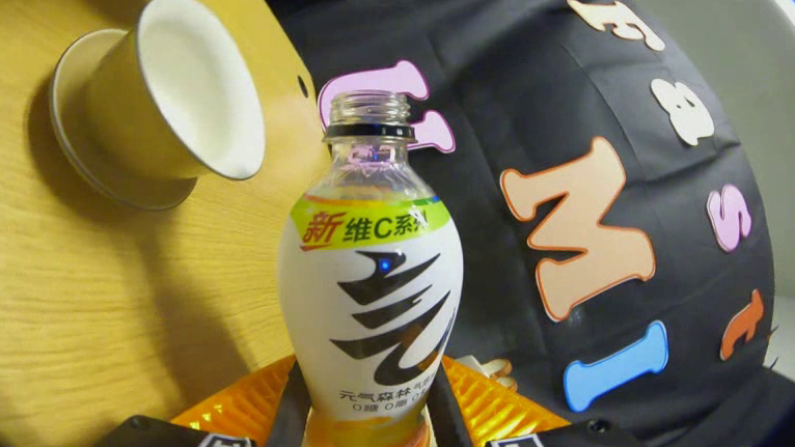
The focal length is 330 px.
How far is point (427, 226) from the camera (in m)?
0.083
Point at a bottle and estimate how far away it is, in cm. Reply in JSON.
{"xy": [367, 242], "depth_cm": 7.6}
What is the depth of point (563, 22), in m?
0.619
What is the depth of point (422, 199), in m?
0.087
